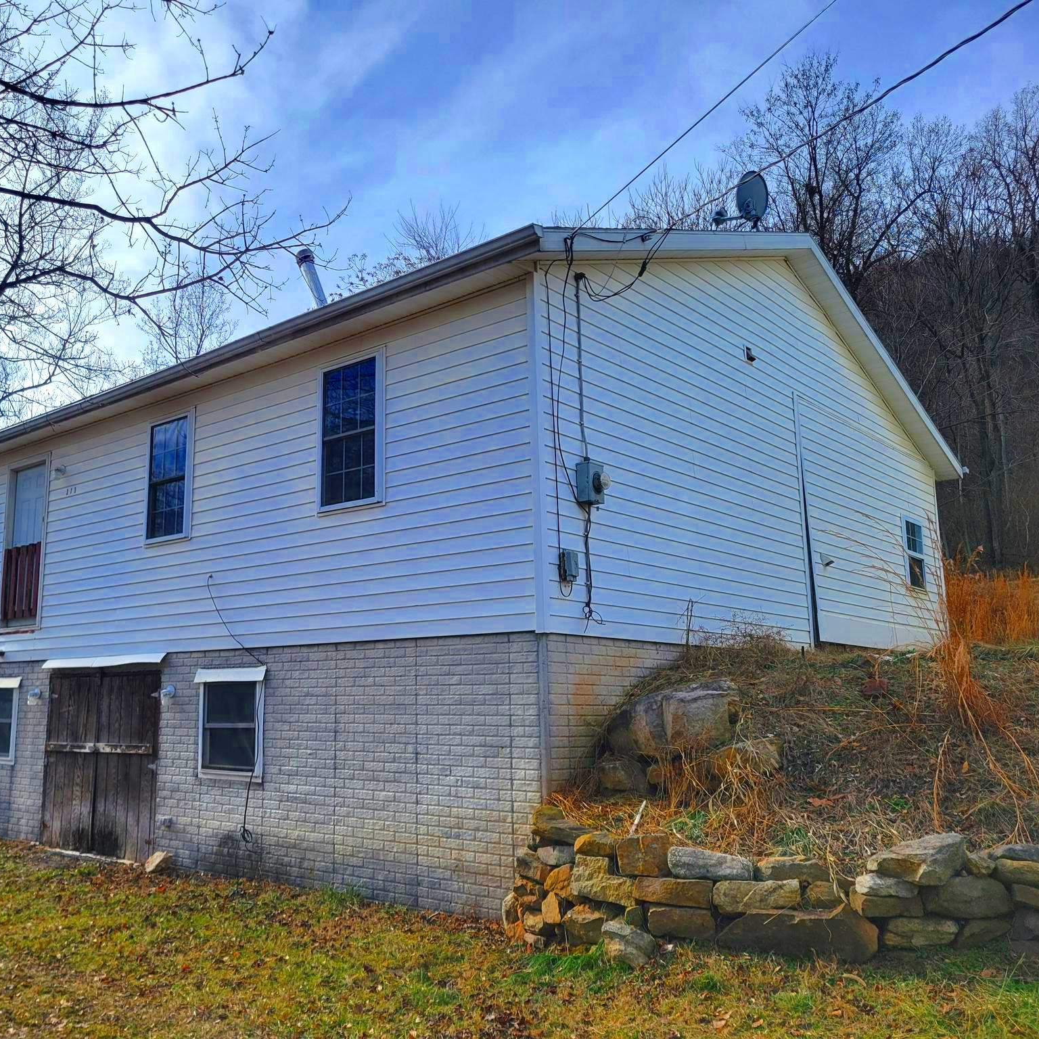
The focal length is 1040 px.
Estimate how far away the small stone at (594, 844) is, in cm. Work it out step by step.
Edge pixels: (573, 845), (615, 845)
Real size: about 26.9 cm
Size in the image = 615 - 573 = 42 px
Depth = focal length * real size / size in the image = 1040 * 26.9 / 42 = 666.1 cm
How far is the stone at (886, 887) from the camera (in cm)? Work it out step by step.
Edge pixels: (854, 882), (918, 890)
Real size: about 40.5 cm
Size in the image = sqrt((918 - 854)^2 + (890 - 882)^2) = 64 px
Depth = focal length * real size / size in the image = 1040 * 40.5 / 64 = 658.1 cm
